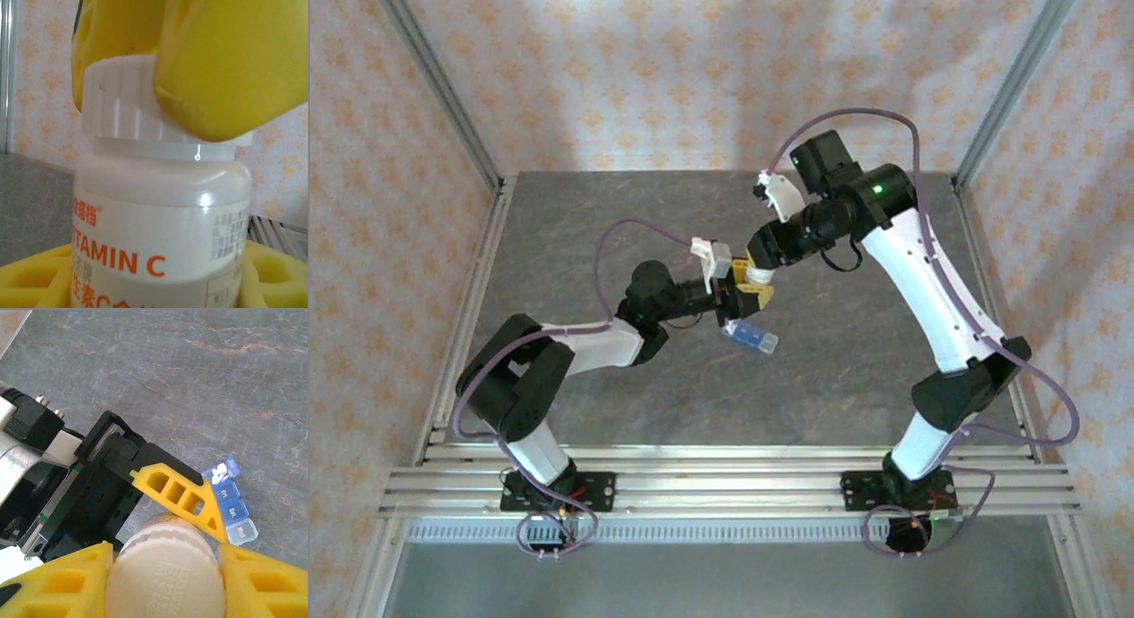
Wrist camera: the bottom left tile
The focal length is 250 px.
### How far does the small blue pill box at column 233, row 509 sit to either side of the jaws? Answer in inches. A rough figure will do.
4 to the right

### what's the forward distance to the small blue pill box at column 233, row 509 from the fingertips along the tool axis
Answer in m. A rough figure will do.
0.22

